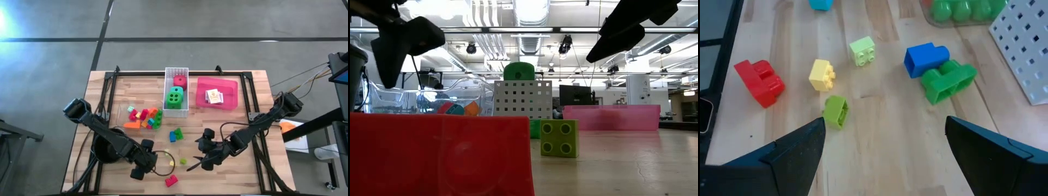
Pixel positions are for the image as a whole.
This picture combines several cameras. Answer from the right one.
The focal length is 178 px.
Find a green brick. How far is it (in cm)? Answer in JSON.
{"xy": [836, 111], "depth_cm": 20.5}
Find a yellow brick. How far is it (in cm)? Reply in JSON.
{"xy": [820, 74], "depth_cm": 22.7}
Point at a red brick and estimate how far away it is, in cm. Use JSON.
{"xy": [760, 81], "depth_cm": 22.4}
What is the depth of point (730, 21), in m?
0.316
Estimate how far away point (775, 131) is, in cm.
22.7
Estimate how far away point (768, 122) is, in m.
0.233
